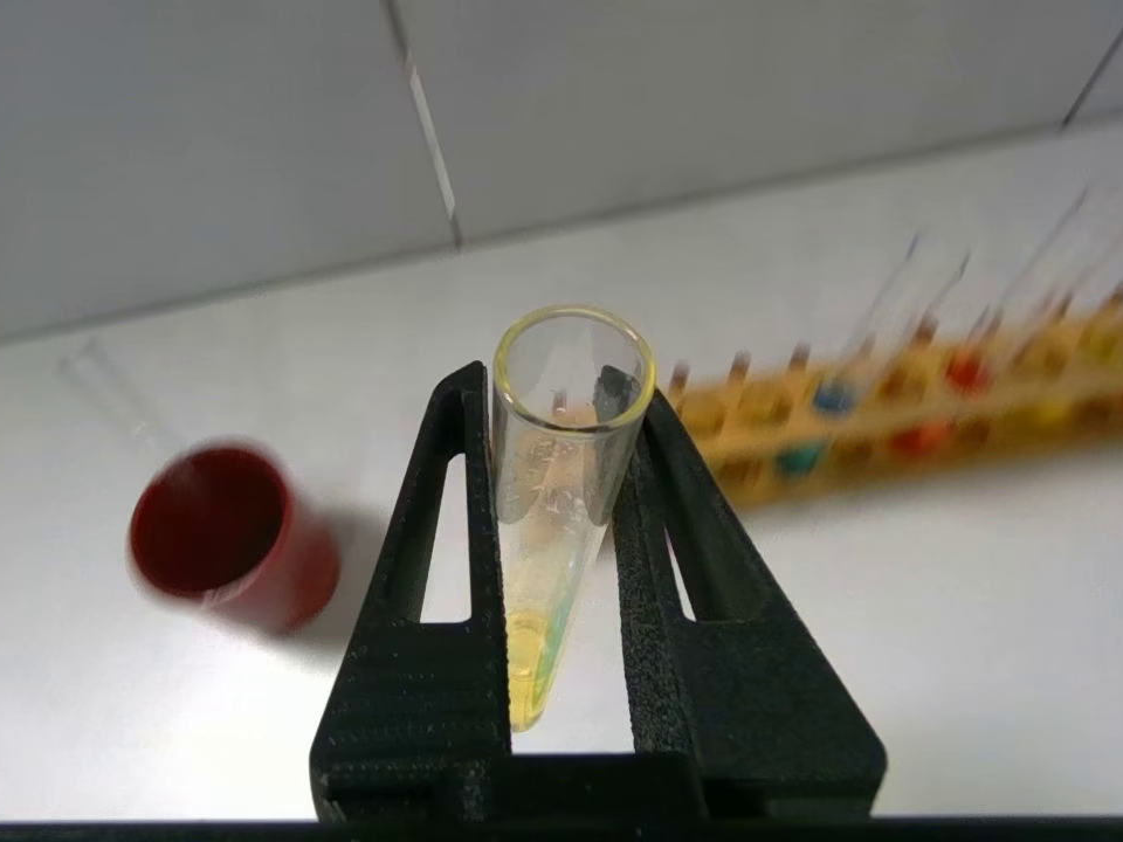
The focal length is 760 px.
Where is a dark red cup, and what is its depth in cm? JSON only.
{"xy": [234, 551], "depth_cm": 42.7}
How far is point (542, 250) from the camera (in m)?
0.520
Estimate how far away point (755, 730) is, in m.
0.069
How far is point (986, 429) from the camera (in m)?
0.390
